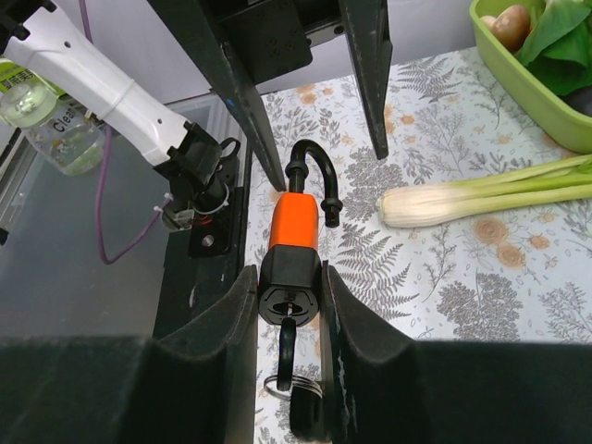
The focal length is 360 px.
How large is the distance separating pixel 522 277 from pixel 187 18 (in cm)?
43.4

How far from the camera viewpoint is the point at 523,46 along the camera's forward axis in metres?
0.51

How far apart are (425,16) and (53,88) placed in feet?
2.29

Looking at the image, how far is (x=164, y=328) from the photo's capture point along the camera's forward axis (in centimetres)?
51.0

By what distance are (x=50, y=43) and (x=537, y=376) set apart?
1.587ft

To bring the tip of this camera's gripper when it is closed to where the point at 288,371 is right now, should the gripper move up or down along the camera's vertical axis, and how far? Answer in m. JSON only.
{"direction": "down", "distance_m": 0.030}

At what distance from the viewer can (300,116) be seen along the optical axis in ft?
2.20

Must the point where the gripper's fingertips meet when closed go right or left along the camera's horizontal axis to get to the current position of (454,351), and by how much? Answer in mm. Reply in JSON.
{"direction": "right", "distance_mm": 16}

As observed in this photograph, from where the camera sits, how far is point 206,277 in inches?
21.20

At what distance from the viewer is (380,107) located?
171 millimetres

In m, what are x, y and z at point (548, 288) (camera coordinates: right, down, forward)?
(0.286, 0.070, 0.408)

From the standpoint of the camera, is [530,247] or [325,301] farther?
[530,247]

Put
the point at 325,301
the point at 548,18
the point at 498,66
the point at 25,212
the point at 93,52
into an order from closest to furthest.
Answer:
1. the point at 325,301
2. the point at 93,52
3. the point at 548,18
4. the point at 498,66
5. the point at 25,212

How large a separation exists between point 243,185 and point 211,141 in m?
0.12

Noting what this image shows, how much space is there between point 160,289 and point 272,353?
21.1 cm

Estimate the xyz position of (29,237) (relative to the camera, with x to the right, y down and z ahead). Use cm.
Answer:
(-51.9, 2.2, 69.8)

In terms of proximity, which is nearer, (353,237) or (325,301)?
(325,301)

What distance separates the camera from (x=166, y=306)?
529 millimetres

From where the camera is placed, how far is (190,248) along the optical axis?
570 millimetres

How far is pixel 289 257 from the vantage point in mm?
127

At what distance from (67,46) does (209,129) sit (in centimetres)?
34.4

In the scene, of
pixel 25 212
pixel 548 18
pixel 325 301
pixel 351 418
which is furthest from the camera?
pixel 25 212

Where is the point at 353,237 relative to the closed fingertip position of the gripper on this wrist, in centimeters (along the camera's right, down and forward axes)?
(8.1, -0.3, 35.9)

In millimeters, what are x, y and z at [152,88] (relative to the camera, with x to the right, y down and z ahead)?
(-311, -297, 779)

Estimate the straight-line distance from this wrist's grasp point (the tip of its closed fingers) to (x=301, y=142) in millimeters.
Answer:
62

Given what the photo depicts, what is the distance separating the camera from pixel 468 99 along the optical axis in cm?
58.6

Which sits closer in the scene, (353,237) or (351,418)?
(351,418)
